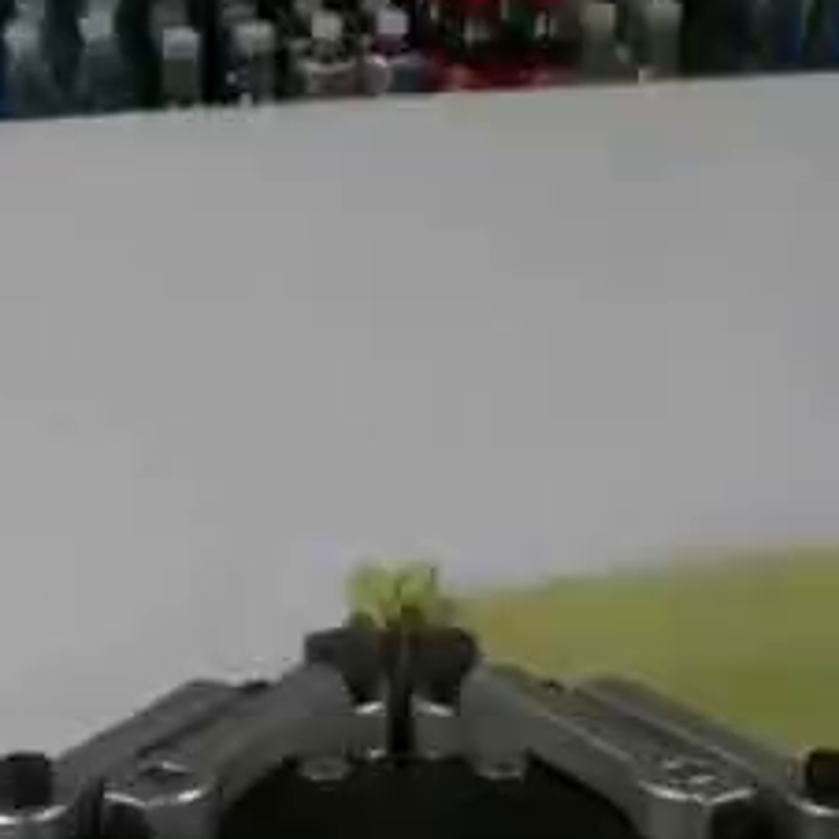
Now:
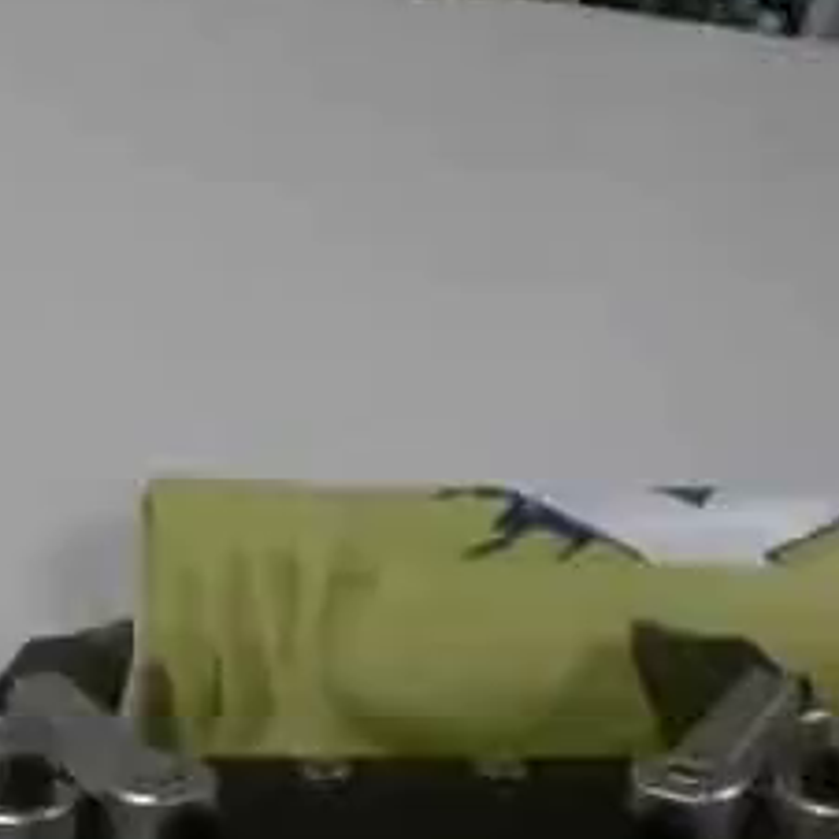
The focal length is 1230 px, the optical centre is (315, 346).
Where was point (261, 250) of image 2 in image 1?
[492, 578]
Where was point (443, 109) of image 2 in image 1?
[652, 273]
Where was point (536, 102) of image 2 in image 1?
[759, 232]
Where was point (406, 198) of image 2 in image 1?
[653, 435]
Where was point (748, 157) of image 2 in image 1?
out of view
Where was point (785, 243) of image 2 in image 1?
out of view
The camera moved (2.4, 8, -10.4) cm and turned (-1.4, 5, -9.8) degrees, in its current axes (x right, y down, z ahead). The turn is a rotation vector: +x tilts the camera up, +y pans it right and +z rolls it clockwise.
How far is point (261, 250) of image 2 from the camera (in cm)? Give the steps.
Match in image 1: (492, 578)
Lens distortion: small
With the camera's turn undone = (492, 578) rotated by (1.4, -5, 9.8) degrees = (345, 563)
Parallax in y = 563 - 250 = 313 px
Pixels from centre = 563 - 346 = 217 px
Depth = (focal length × move down - pixels from centre × move ahead) / parallax = (1230 × 8 - 217 × (-10.4)) / 313 = (9840 - (-2256.8)) / 313 = 12096.8 / 313 = 38.6 cm
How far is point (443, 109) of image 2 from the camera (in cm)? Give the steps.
Match in image 1: (652, 273)
Lens distortion: small
With the camera's turn undone = (652, 273) rotated by (1.4, -5, 9.8) degrees = (550, 293)
Parallax in y = 293 - 109 = 184 px
Pixels from centre = 293 - 346 = -53 px
Depth = (focal length × move down - pixels from centre × move ahead) / parallax = (1230 × 8 - (-53) × (-10.4)) / 184 = (9840 - 551.2) / 184 = 9288.8 / 184 = 50.5 cm
